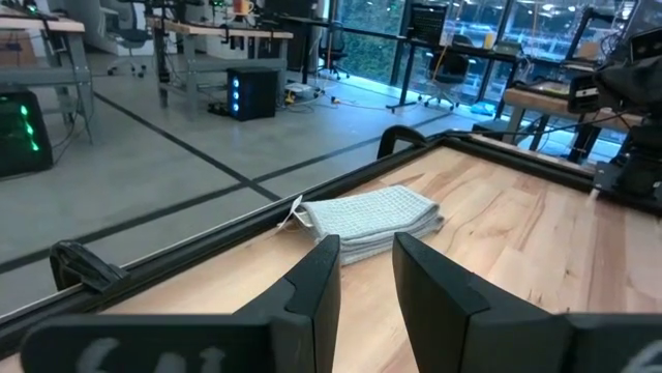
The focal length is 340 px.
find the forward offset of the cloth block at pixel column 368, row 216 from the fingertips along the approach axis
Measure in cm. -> 29.5 centimetres
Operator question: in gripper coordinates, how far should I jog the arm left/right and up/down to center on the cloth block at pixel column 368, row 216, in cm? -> right by 3.2 centimetres and down by 12.2 centimetres
